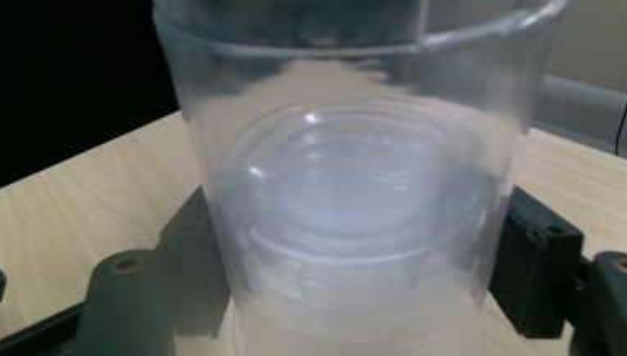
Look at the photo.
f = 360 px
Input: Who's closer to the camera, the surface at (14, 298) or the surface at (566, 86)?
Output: The surface at (14, 298)
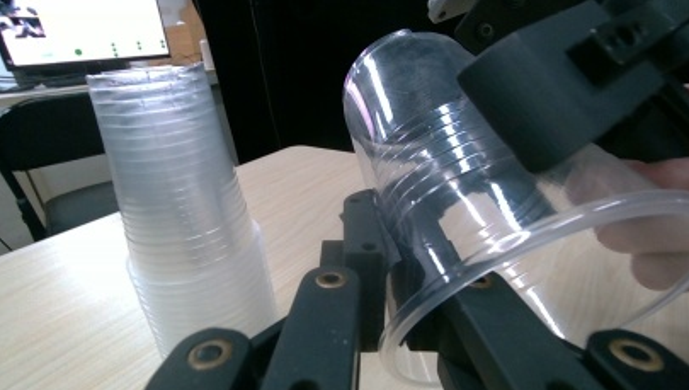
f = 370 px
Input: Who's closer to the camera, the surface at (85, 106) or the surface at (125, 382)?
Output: The surface at (125, 382)
